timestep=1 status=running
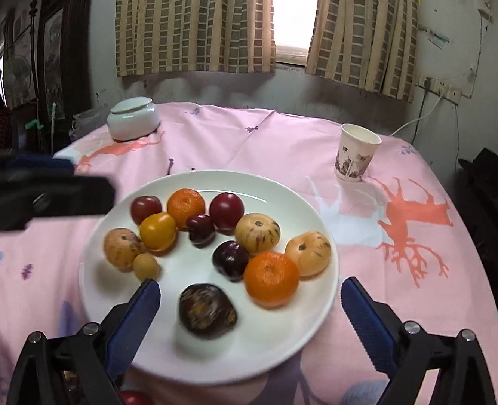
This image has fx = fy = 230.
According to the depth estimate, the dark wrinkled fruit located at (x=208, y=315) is 15.4 centimetres from the camera.
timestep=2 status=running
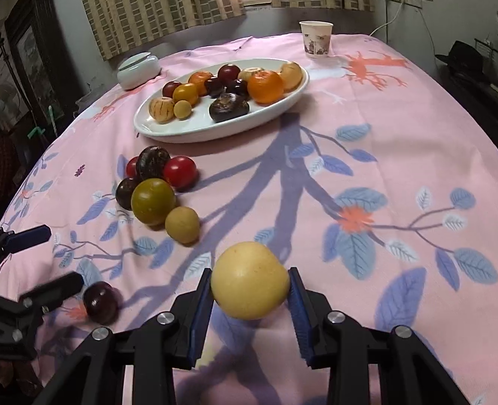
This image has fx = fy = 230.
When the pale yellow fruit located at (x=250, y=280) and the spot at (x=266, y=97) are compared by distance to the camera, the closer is the pale yellow fruit located at (x=250, y=280).
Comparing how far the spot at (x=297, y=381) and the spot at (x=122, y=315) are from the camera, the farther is the spot at (x=122, y=315).
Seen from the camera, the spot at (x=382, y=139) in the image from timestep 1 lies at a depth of 51.7 centimetres.
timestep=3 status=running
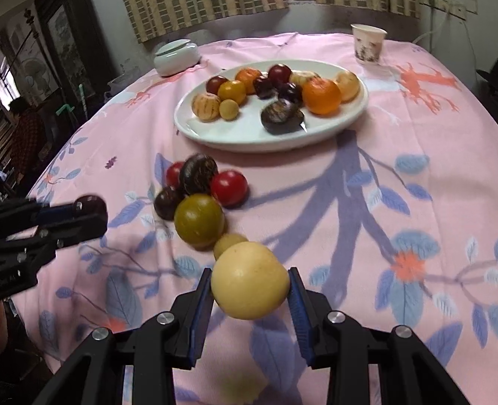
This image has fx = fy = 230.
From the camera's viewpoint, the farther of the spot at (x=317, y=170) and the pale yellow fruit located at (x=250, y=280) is the spot at (x=317, y=170).
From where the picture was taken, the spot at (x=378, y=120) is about 23.4 centimetres away.
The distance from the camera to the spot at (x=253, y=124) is 26.9 centimetres.
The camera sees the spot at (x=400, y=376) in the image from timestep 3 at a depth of 4.1 centimetres.
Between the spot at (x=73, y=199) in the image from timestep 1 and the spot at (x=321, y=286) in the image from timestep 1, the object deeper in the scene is the spot at (x=321, y=286) in the image from timestep 1.
